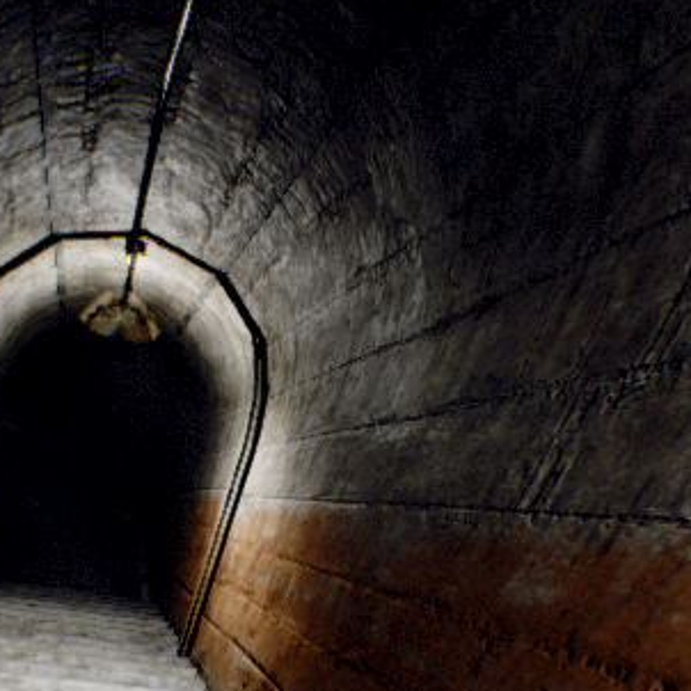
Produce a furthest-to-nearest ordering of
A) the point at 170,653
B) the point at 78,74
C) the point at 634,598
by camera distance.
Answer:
the point at 170,653
the point at 78,74
the point at 634,598

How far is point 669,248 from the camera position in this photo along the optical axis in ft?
4.77

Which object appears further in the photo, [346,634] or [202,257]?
[202,257]

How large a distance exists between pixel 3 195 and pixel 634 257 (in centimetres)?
240

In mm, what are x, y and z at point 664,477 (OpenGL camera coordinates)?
(542, -236, -1320)

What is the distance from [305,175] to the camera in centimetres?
265

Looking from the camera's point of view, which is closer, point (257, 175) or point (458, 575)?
point (458, 575)

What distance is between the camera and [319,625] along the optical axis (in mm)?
2632

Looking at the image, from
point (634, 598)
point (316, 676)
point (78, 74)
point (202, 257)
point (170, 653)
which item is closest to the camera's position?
point (634, 598)

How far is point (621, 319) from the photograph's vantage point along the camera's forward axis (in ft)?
5.03

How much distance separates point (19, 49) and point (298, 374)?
1.87m

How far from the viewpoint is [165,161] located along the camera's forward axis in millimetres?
2936

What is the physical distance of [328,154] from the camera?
8.13 feet

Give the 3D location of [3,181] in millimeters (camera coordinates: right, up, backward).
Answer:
(-1327, 621, -2794)

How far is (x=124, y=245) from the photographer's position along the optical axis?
4.01 metres

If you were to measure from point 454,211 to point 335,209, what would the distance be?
0.66 m

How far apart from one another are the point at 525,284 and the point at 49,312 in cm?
412

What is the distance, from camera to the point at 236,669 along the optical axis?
3545mm

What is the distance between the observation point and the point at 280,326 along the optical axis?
3.69 m

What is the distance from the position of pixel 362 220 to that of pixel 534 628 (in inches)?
59.0

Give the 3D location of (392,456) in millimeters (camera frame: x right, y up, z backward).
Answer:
(141, -369, -2384)

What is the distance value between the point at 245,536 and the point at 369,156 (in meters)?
2.37

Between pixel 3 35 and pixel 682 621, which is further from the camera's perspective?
pixel 3 35
